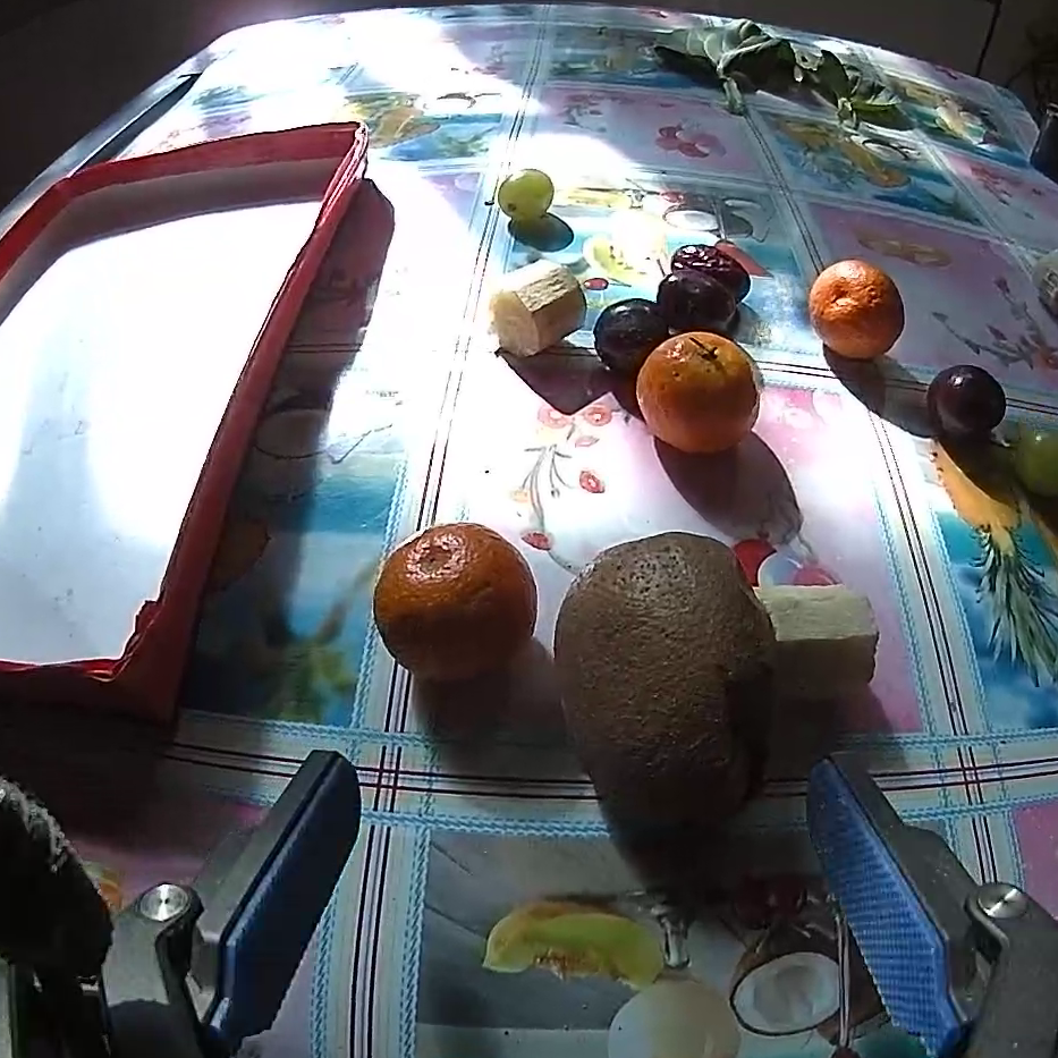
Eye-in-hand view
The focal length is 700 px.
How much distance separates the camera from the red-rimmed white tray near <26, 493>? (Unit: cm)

18.4 cm

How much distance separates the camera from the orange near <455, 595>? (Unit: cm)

14.5 cm

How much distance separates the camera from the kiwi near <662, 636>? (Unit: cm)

12.8 cm

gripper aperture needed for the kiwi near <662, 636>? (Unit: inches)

1.6 in

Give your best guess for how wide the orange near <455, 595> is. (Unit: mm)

35 mm

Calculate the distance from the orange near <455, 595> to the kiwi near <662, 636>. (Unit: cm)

4.5 cm

